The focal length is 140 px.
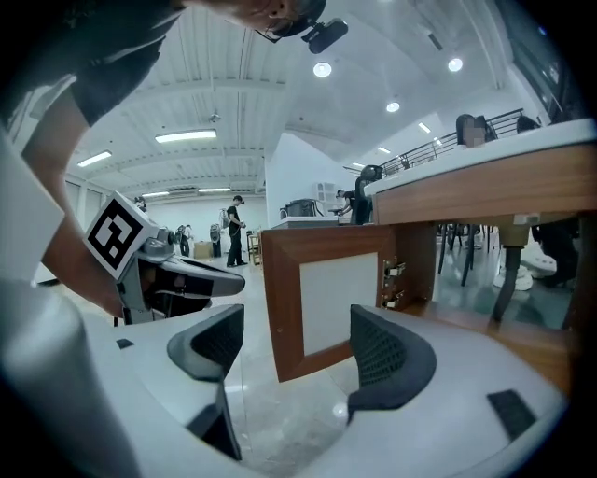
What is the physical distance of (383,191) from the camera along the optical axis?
0.272 meters

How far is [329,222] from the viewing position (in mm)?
985

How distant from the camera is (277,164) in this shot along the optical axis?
10.062ft

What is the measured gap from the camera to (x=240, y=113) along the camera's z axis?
81.23 inches

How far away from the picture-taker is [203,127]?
7.163 ft

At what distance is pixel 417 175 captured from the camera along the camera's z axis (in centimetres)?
19.4

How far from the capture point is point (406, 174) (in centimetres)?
21.4

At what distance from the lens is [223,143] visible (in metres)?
2.917

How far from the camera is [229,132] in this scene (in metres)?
2.539
